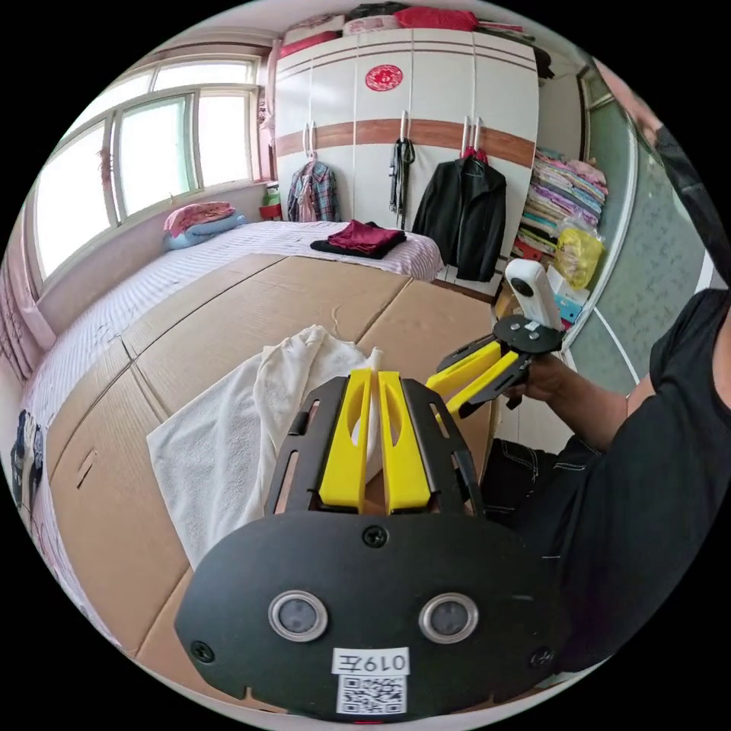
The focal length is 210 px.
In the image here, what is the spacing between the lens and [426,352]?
0.446 m

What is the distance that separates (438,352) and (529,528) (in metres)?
0.385

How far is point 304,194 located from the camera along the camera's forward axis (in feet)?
6.021

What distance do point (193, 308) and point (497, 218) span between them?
6.965 ft

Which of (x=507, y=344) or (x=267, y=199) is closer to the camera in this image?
(x=507, y=344)

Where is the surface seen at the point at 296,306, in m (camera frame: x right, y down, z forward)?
(-0.195, -0.174, 0.557)

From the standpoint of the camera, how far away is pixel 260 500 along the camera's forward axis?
0.231 meters

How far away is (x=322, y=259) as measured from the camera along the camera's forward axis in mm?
830

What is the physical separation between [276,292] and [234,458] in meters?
0.527

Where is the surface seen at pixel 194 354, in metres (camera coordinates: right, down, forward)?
(-0.424, -0.038, 0.423)

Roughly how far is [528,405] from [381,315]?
53.93 inches

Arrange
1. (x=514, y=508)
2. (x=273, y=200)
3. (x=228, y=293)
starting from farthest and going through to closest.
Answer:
(x=273, y=200)
(x=228, y=293)
(x=514, y=508)

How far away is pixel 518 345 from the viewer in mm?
185

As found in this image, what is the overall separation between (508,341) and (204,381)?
521 millimetres

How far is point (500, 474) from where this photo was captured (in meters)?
0.302

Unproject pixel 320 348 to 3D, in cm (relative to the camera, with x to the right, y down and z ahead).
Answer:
(-9.3, -4.3, 42.2)

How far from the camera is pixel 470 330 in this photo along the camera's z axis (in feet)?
1.692

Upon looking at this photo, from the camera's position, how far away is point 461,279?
1.826 m

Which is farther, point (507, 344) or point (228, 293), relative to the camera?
point (228, 293)

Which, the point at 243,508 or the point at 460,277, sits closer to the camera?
the point at 243,508

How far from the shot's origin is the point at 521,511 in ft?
0.846

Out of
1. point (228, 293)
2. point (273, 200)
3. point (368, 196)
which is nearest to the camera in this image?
point (228, 293)

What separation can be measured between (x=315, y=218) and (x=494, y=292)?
212.3 cm
